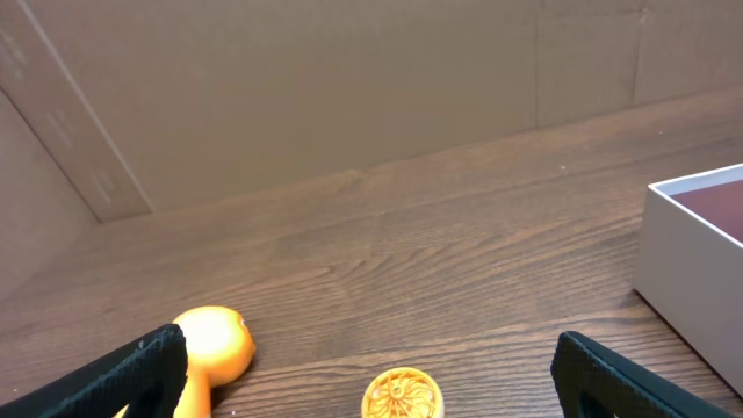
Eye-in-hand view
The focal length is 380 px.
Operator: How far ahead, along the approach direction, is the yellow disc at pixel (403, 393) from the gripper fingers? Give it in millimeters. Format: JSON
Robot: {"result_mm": 91}
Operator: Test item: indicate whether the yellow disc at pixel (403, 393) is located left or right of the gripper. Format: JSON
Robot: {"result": "right"}
